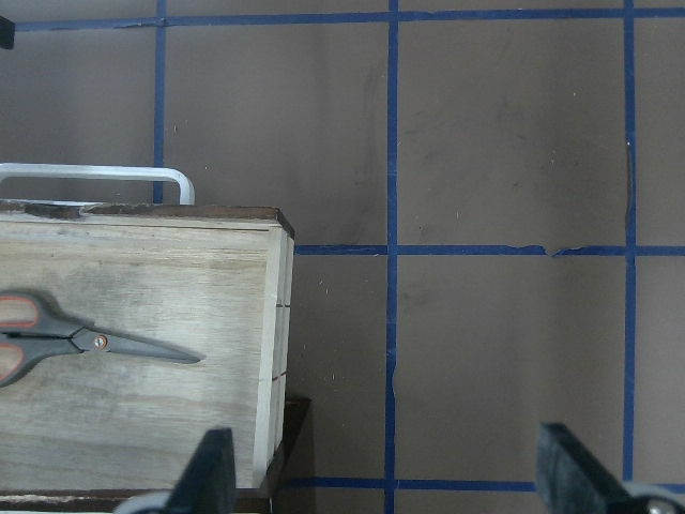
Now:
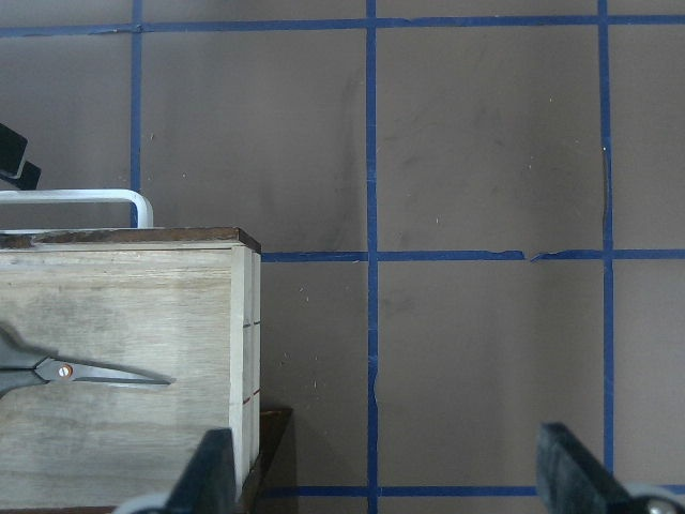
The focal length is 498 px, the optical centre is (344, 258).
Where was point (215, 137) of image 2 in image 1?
[243, 126]
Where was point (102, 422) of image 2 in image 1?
[131, 397]
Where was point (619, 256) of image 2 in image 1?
[642, 252]
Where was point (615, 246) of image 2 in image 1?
[639, 243]
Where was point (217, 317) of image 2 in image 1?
[244, 299]
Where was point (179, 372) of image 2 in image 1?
[209, 349]
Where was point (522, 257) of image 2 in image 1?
[543, 252]
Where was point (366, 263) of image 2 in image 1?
[386, 257]
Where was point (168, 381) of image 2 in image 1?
[198, 358]
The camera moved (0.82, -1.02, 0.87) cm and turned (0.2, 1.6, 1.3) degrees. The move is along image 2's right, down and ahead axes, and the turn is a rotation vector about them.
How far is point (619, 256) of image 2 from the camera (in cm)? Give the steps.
Same point in image 1: (642, 252)
Lens distortion: small
Corrected for the turn = (642, 252) rotated by (-0.2, -1.6, -1.3) degrees = (623, 247)
Shift in y = 247 - 256 = -9 px, too small to triangulate
Depth ≈ 49.5 cm
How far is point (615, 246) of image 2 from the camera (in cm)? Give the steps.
Same point in image 1: (639, 243)
Lens distortion: small
Corrected for the turn = (639, 243) rotated by (-0.2, -1.6, -1.3) degrees = (620, 239)
Shift in y = 239 - 246 = -7 px, too small to triangulate
Depth ≈ 49.5 cm
